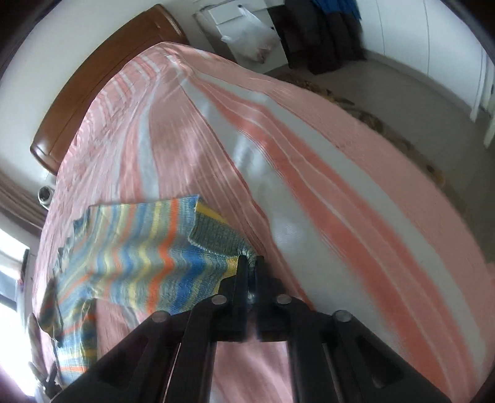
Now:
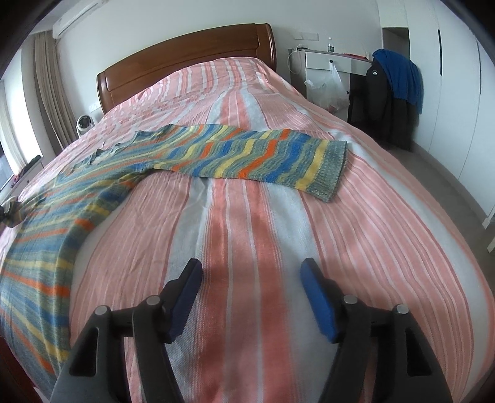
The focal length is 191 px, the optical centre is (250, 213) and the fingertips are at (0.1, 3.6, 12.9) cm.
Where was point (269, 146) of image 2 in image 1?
[161, 256]
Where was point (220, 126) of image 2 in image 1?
[119, 206]
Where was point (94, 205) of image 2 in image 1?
[83, 349]
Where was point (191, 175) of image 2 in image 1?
[119, 305]
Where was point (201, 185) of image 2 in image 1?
[130, 315]
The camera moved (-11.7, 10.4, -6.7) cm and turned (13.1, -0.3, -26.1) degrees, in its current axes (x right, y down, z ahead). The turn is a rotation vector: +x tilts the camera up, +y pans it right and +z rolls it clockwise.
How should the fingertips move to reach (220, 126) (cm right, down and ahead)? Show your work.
In image 1: (119, 206)
Lens distortion: too large to triangulate
Depth ≈ 29.1 cm
Right of the camera ≈ -5.1 cm
Down from the camera ≈ -14.5 cm
From the fingertips = (right, down, depth) - fingertips = (-5.1, -14.5, 29.1) - (0.1, 3.6, 12.9) = (-5.2, -18.1, 16.2) cm
If I closed now, would that point be between the fingertips? no
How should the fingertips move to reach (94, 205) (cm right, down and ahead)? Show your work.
In image 1: (83, 349)
Lens distortion: too large to triangulate
Depth ≈ 17.2 cm
Right of the camera ≈ -18.8 cm
Down from the camera ≈ -1.0 cm
From the fingertips = (right, down, depth) - fingertips = (-18.8, -1.0, 17.2) - (0.1, 3.6, 12.9) = (-18.9, -4.6, 4.3) cm
If I closed now, would that point be between the fingertips? no
